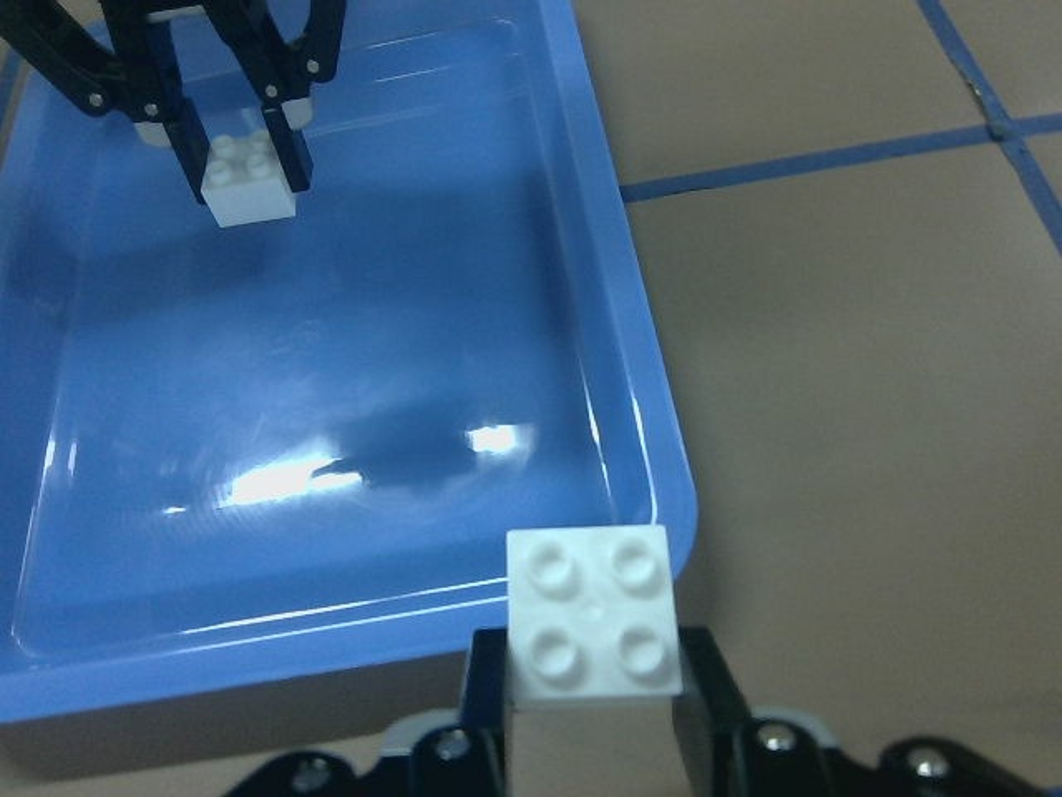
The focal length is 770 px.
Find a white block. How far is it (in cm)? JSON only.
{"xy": [591, 598], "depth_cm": 14.4}
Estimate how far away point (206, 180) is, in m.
0.303
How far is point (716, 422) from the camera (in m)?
0.276
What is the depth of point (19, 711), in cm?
23.3
